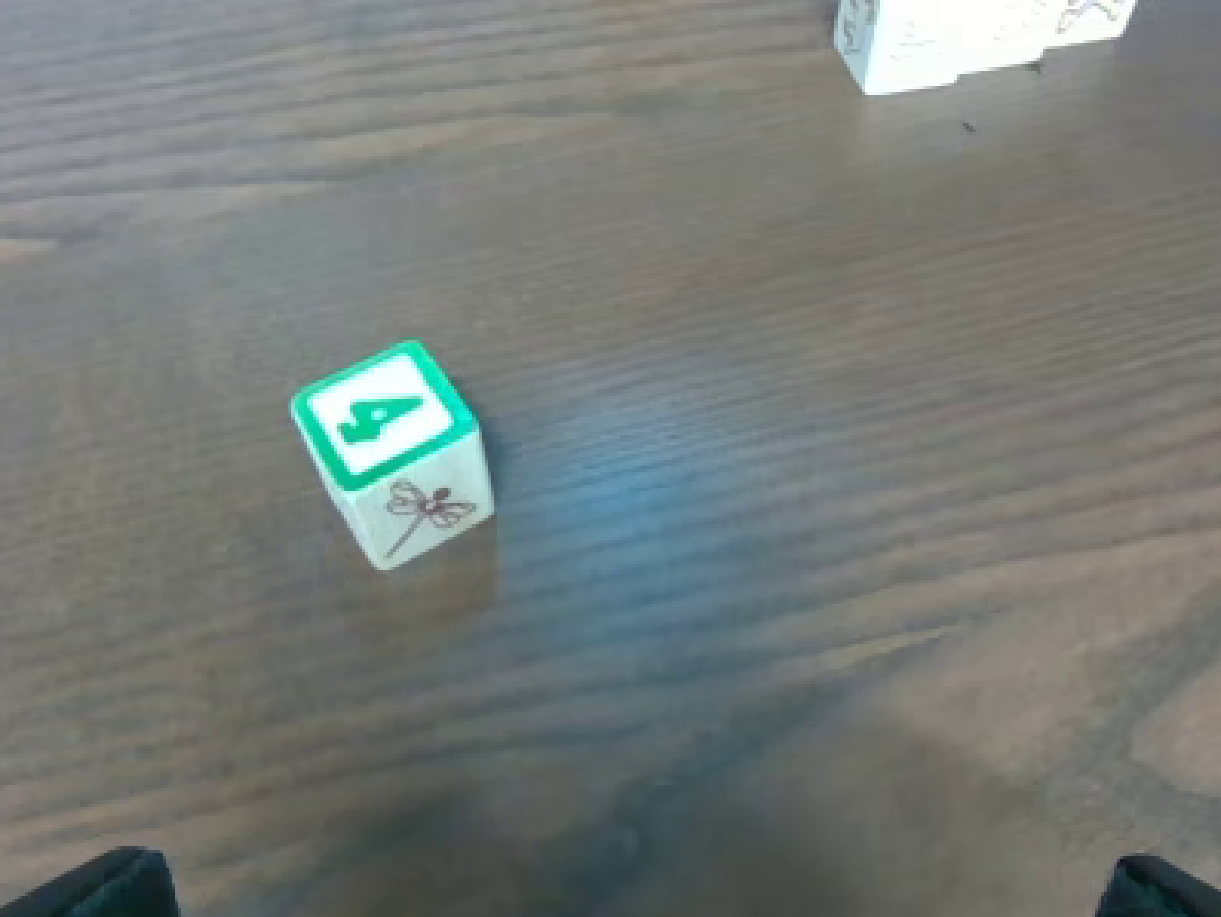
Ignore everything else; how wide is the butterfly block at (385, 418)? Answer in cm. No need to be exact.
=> 3cm
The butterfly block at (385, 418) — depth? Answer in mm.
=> 198mm
